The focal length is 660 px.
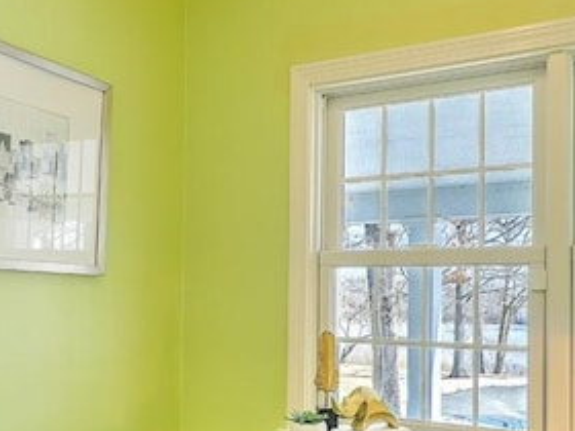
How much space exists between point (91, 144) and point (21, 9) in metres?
0.41

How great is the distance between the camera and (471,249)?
6.51 feet

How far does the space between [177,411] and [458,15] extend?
168 centimetres

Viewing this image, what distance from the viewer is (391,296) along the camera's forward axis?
2136mm

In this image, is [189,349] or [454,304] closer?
[454,304]

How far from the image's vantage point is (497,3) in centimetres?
198

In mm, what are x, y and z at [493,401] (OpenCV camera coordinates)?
(631, 568, 1902)

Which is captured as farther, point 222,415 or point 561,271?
point 222,415

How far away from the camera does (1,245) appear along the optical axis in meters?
1.88

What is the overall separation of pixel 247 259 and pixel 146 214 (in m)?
0.38

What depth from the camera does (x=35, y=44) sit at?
80.5 inches

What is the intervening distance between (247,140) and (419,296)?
840 mm

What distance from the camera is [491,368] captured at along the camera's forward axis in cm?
192

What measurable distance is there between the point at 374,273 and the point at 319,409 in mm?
484

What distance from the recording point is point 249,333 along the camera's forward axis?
2.30m

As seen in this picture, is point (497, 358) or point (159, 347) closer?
point (497, 358)

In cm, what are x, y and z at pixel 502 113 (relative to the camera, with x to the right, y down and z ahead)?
(67, -31, 202)

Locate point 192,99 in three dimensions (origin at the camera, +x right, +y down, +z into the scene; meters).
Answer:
(-0.35, -0.42, 2.56)

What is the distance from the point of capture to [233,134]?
2.45 meters

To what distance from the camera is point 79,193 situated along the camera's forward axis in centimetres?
211

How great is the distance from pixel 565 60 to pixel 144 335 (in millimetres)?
1626
